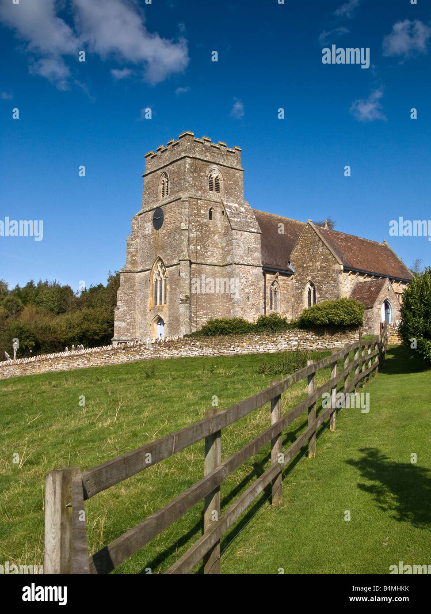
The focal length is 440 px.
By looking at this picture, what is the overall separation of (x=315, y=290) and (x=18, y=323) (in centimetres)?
3010

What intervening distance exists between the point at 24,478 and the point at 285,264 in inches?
1195

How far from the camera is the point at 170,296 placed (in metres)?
33.0

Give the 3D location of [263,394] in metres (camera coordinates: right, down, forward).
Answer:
(0.54, 0.98, 4.95)

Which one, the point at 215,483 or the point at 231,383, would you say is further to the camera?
the point at 231,383

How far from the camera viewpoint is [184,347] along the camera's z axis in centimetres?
2583

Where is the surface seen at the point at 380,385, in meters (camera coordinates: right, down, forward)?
(4.77, 2.28, 12.71)

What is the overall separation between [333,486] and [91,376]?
18.1 metres

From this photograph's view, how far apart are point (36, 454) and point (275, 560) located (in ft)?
19.0

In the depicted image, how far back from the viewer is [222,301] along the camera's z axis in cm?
3303

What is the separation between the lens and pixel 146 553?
4.43 metres

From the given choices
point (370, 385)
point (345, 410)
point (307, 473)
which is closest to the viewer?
point (307, 473)

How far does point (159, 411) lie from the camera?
34.3ft

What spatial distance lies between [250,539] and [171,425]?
179 inches

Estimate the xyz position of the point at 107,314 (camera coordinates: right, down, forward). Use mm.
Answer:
(-11539, 777, 46906)

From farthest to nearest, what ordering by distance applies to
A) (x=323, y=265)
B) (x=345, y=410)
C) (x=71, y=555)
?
(x=323, y=265) > (x=345, y=410) > (x=71, y=555)

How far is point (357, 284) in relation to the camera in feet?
98.2

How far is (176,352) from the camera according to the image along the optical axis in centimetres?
2588

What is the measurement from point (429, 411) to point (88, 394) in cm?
1045

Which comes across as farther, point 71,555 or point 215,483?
point 215,483

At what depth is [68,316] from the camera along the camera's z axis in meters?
48.4

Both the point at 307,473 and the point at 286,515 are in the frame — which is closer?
the point at 286,515

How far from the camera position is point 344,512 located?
472 centimetres
